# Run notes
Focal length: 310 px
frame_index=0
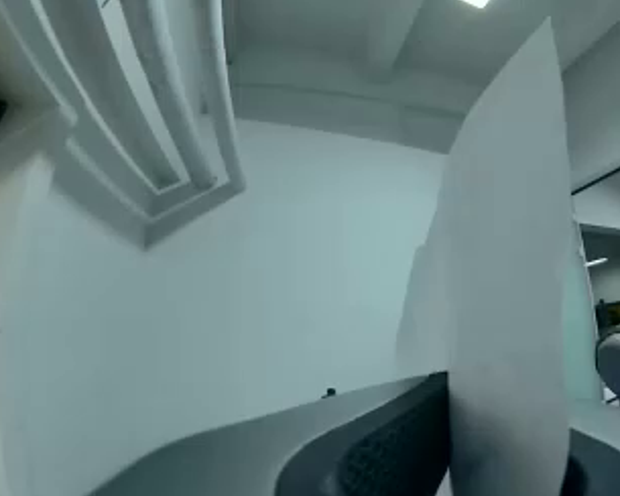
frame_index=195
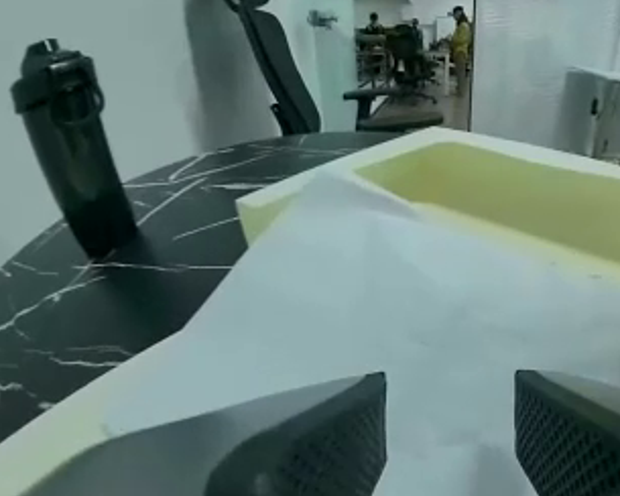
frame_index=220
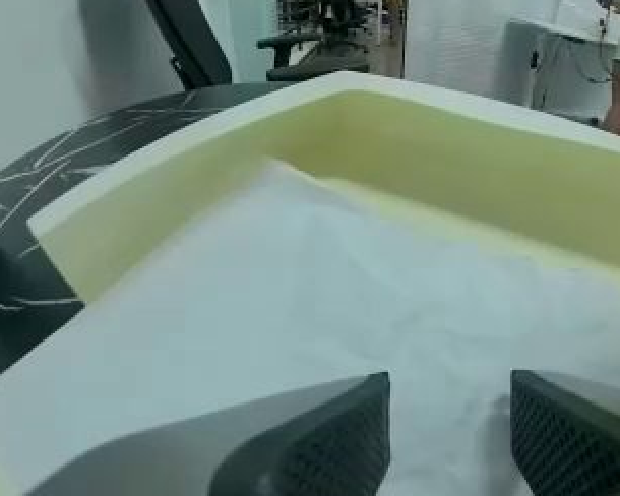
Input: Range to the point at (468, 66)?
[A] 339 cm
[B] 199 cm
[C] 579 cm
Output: [B] 199 cm
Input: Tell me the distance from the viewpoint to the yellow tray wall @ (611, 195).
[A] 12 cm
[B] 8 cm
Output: [A] 12 cm
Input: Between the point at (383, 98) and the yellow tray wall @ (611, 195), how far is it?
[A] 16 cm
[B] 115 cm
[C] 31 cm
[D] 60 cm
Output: [A] 16 cm
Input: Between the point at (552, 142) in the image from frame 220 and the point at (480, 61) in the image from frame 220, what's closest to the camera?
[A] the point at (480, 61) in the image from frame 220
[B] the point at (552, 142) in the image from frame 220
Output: [B] the point at (552, 142) in the image from frame 220
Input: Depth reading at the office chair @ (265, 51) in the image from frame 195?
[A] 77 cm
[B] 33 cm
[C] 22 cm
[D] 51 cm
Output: [A] 77 cm
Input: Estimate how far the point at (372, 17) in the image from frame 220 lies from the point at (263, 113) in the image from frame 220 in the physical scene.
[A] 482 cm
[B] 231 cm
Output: [A] 482 cm
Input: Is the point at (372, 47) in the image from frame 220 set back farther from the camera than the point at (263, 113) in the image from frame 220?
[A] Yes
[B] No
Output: [A] Yes
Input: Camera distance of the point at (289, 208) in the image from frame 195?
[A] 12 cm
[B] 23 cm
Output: [B] 23 cm
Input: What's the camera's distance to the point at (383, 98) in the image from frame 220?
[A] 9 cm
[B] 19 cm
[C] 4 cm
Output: [B] 19 cm
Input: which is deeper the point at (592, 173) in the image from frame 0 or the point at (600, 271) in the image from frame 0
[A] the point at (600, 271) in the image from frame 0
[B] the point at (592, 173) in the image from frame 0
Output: [A] the point at (600, 271) in the image from frame 0
